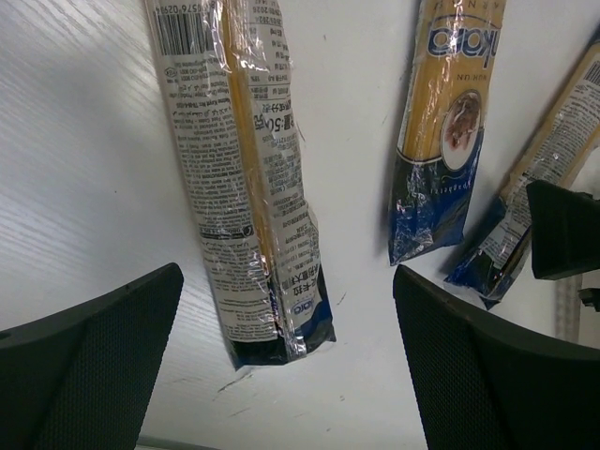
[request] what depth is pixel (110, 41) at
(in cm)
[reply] ~17.7 cm
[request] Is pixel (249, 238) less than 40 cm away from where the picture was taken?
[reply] yes
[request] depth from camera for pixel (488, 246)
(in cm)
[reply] ~33.3 cm
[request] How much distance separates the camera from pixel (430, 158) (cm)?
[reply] ~26.0 cm
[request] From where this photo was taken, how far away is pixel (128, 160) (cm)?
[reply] ~20.0 cm
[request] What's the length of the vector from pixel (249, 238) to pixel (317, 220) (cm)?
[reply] ~7.3 cm
